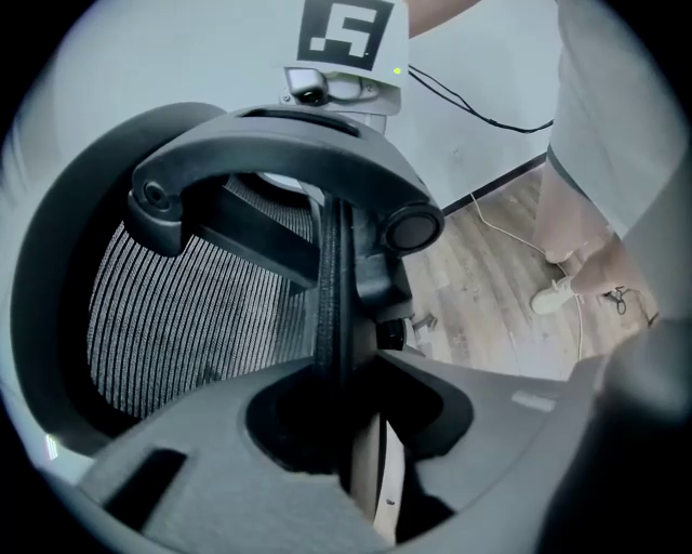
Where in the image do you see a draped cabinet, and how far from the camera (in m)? I can't spot any draped cabinet.
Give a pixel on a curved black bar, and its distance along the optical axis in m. (291, 150), 0.050 m
